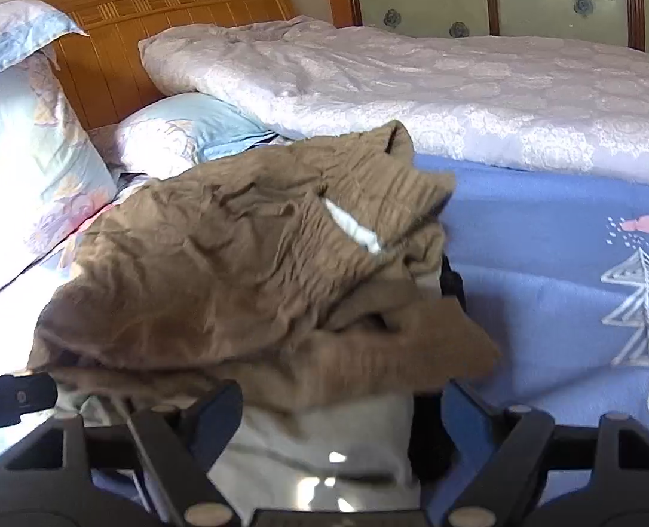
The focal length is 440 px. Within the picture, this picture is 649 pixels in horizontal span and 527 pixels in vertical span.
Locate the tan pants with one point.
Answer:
(254, 281)

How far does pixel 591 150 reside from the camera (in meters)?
0.542

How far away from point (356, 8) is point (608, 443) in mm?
2376

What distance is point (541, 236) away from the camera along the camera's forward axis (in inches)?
17.47

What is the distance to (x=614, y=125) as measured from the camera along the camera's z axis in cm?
53.3

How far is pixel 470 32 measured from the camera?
1.826m

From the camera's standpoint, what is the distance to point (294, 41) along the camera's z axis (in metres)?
1.312

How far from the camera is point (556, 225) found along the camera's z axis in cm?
45.9

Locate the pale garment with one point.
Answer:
[326, 448]

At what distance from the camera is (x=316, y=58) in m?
1.106

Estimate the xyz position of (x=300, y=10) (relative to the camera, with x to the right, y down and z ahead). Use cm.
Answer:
(-11.6, -116.5, 182.0)

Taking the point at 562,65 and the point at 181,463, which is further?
the point at 562,65

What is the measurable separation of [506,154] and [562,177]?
95 millimetres

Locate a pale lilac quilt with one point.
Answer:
(529,101)

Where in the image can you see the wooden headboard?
(109,47)

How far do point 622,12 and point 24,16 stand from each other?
2091 millimetres

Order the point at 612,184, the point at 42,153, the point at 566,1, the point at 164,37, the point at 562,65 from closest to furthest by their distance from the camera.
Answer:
1. the point at 612,184
2. the point at 42,153
3. the point at 562,65
4. the point at 164,37
5. the point at 566,1

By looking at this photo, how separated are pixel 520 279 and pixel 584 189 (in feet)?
0.782

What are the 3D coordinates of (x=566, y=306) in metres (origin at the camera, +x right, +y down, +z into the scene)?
(0.209, 0.036, 0.345)

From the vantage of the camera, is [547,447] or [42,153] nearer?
[547,447]

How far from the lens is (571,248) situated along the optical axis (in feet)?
1.369
